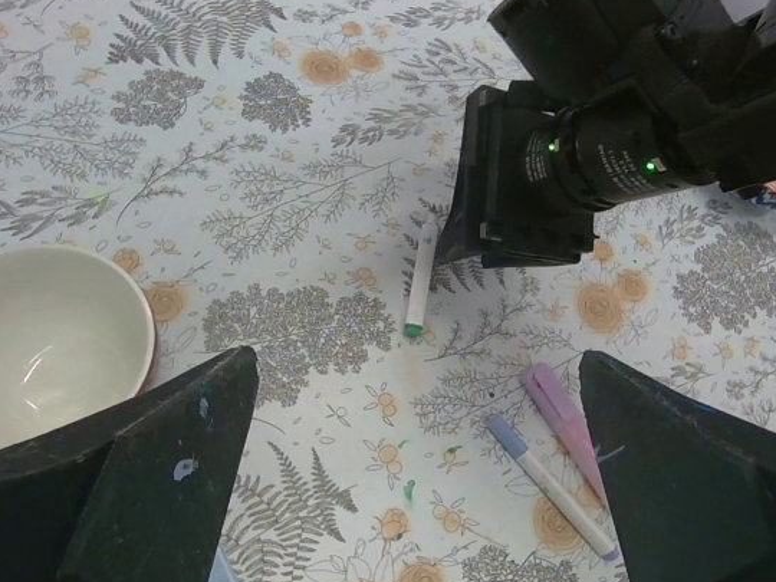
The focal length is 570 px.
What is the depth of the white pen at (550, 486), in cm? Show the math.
Physical size ≈ 12.4 cm
Edges: (490, 419), (615, 558)
Size in the image = √((615 - 490)² + (558 - 419)²) = 187 px
Distance = focal length · physical size / size in the image = 570 · 12.4 / 187 = 37.8 cm
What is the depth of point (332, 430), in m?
0.373
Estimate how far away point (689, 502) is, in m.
0.090
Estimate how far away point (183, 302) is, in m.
0.381
